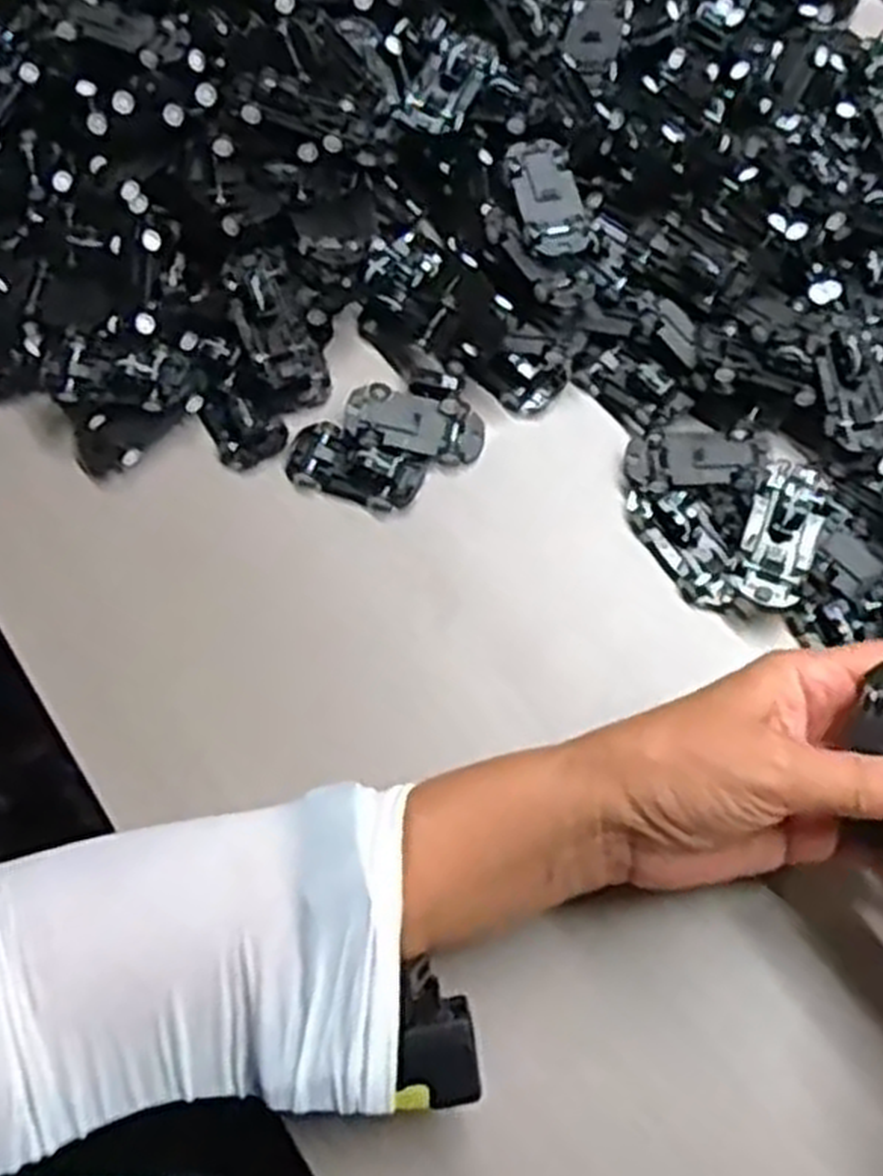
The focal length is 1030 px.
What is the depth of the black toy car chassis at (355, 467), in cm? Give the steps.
Edge pixels: (289, 446), (420, 490)
True size ~ 6.4 cm
Size in the image = sqrt((420 - 289)**2 + (490 - 446)**2) = 138 px
Distance = focal length * true size / size in the image = 1030 * 6.4 / 138 = 47.8 cm
